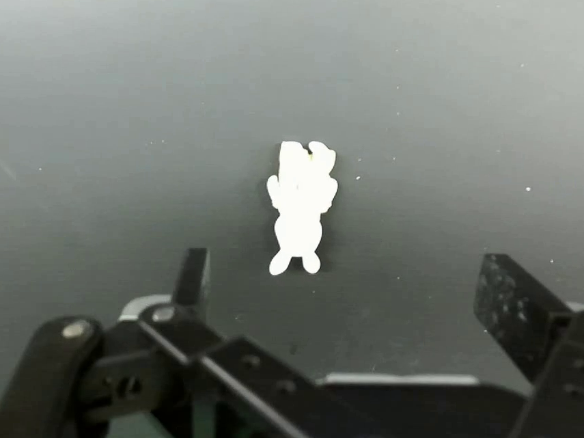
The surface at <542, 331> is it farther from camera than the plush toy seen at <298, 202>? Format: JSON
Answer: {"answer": false}
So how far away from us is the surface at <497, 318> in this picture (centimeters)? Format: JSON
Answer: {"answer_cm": 15.5}
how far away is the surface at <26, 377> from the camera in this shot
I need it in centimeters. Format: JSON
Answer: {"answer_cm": 9.1}
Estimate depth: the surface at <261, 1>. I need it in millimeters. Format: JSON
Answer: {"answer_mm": 335}
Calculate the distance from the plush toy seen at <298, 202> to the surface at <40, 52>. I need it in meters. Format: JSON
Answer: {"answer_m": 0.211}
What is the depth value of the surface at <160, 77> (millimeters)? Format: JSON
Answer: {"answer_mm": 346}
